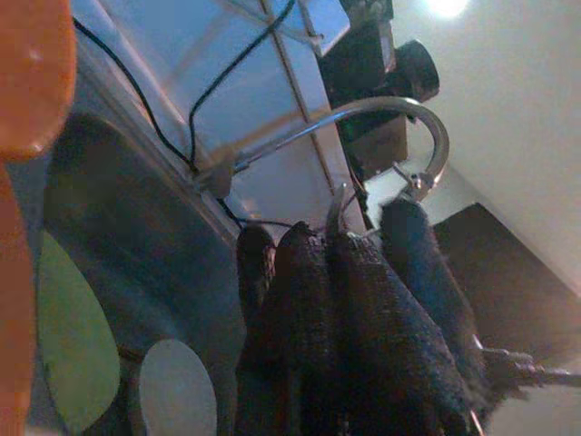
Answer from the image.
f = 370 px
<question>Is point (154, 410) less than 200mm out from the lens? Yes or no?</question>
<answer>No</answer>
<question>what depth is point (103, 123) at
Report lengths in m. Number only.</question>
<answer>0.386</answer>
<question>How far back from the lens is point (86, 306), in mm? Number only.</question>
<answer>417</answer>
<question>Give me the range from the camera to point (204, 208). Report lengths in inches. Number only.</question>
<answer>21.9</answer>
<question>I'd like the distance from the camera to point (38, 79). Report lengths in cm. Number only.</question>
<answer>13.1</answer>
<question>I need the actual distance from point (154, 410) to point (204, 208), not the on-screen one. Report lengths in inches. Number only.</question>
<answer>10.8</answer>
